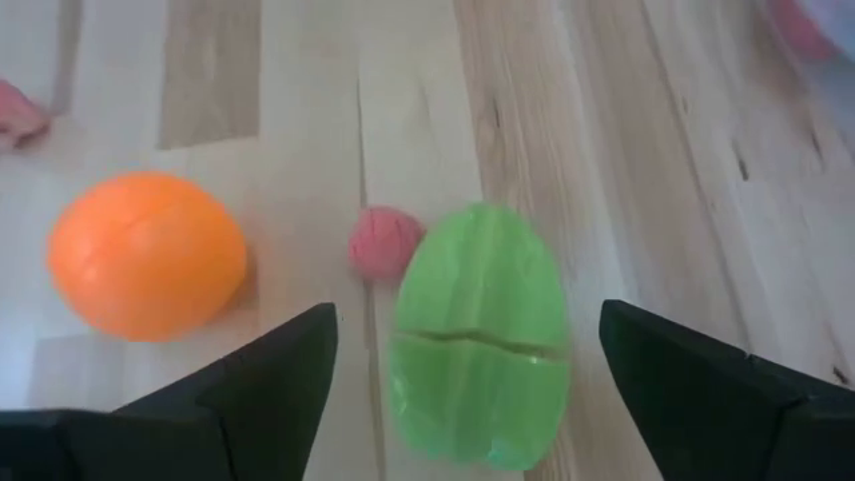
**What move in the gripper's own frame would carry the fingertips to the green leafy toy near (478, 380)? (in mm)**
1 right, 12 down and 8 back

